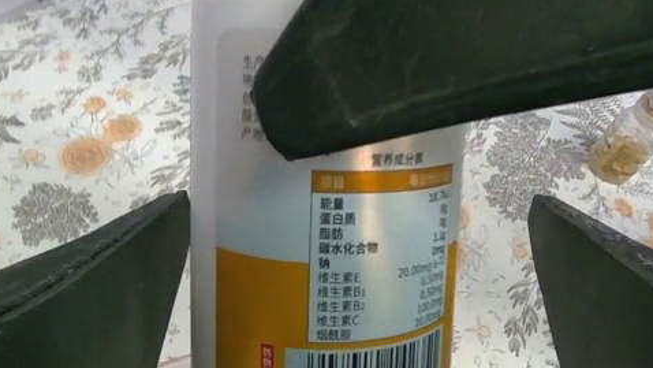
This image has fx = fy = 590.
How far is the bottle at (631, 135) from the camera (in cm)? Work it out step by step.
Real size: about 4.9 cm
Opposite edges: (615, 120), (651, 155)
Size in the image = sqrt((651 - 615)^2 + (155 - 120)^2) = 50 px
Depth = focal length * real size / size in the image = 590 * 4.9 / 50 = 57.8 cm
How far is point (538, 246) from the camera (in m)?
0.143
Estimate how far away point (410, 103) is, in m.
0.077
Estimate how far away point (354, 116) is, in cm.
7.7
